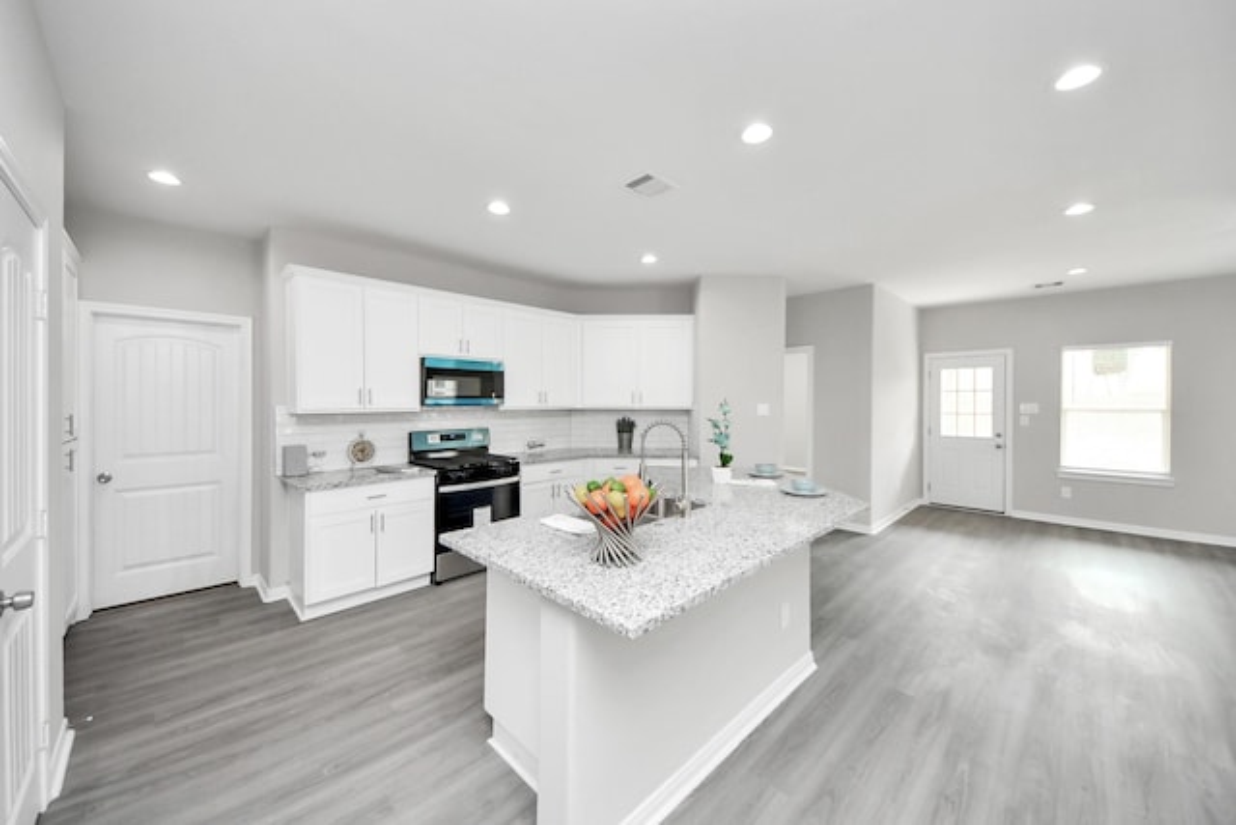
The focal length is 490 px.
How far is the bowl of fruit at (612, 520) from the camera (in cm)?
158.4
